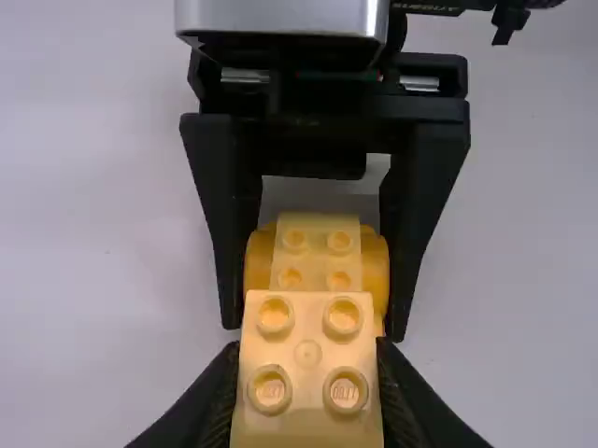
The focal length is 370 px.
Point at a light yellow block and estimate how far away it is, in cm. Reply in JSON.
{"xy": [308, 369], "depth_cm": 8.0}
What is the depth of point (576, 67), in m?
0.270
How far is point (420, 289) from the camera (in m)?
0.167
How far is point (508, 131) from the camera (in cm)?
23.0
